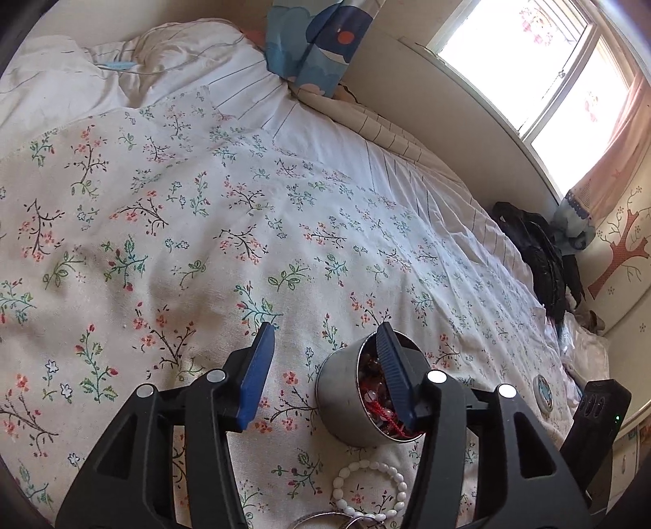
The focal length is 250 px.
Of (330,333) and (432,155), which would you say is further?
(432,155)

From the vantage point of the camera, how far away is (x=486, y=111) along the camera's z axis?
29.75 inches

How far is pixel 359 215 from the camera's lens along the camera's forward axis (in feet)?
1.311

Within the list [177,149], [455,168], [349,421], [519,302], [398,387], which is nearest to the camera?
[398,387]

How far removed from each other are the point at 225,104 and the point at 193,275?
1.369ft

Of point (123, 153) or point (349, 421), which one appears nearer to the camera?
point (349, 421)

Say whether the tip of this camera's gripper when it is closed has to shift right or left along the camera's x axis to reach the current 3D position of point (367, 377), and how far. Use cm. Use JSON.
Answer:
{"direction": "right", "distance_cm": 3.8}

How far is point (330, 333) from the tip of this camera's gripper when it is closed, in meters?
0.096

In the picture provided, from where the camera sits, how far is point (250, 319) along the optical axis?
0.177 metres

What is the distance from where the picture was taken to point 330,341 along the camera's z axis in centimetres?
21.8

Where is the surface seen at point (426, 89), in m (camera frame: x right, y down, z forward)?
(0.406, -0.692, 0.748)

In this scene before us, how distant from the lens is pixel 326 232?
314 millimetres

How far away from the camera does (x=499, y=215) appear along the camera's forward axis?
36.63 inches

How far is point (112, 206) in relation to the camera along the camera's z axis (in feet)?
0.559

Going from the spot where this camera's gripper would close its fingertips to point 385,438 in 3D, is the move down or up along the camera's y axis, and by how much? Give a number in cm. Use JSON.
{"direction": "down", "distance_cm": 8.3}

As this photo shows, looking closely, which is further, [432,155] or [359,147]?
[432,155]

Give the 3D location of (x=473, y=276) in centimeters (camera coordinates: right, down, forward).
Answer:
(32.5, 2.4, 47.4)

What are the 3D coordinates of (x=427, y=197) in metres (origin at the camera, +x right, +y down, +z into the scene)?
(0.290, -0.189, 0.641)

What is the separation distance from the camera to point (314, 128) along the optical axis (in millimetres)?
572

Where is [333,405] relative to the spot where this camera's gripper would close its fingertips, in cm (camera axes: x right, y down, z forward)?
(0.8, 6.8, 3.3)

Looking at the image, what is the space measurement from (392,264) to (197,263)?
0.240 meters

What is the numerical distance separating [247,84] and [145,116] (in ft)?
1.067

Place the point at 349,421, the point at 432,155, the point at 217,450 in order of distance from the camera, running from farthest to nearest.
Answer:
the point at 432,155
the point at 349,421
the point at 217,450

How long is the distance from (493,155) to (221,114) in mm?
1100

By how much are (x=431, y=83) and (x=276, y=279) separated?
3.292ft

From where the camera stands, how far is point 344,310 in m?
0.248

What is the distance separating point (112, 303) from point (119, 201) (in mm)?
108
